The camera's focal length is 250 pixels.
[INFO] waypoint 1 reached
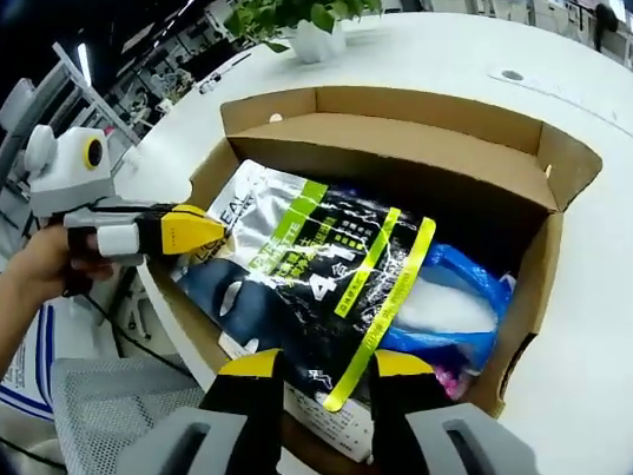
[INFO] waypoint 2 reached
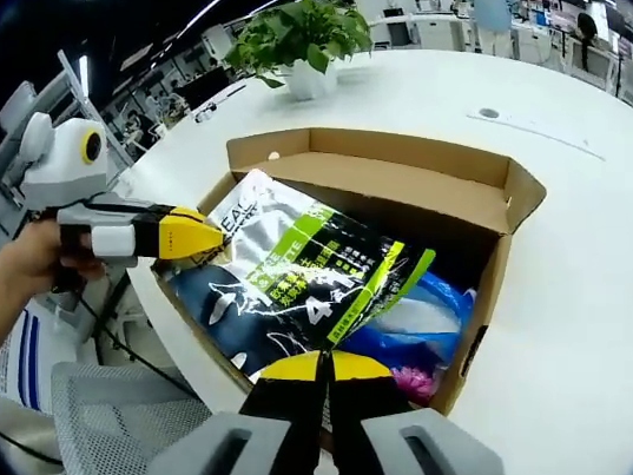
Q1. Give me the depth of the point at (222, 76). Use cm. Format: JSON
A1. {"answer_cm": 236.2}

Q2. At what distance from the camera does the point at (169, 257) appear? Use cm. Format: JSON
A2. {"answer_cm": 14.7}

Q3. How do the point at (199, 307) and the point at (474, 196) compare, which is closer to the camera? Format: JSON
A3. {"answer": "point at (199, 307)"}

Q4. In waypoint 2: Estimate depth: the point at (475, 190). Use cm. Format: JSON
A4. {"answer_cm": 21.0}

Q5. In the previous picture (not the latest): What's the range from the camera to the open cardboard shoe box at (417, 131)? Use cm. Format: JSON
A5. {"answer_cm": 20.9}

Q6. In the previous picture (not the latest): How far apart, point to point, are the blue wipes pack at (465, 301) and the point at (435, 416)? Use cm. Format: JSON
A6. {"answer_cm": 7.7}

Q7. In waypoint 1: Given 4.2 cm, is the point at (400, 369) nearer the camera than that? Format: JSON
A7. {"answer": false}

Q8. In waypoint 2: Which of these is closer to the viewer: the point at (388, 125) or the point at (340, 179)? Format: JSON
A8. {"answer": "point at (340, 179)"}

